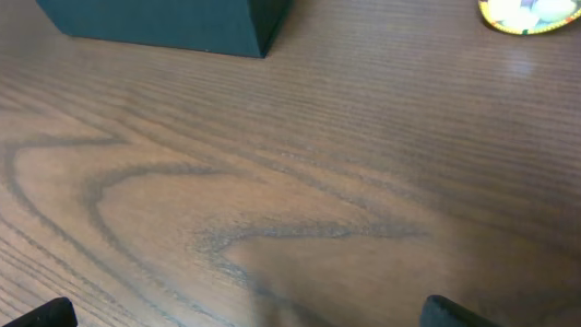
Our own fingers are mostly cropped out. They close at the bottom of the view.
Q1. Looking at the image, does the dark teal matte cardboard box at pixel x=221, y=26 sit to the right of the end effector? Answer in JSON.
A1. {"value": false}

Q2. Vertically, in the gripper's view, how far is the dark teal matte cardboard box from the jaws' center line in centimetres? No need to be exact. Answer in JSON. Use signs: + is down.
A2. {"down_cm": -8}

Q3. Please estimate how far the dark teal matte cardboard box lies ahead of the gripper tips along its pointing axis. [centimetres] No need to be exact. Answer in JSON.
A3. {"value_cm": 19}

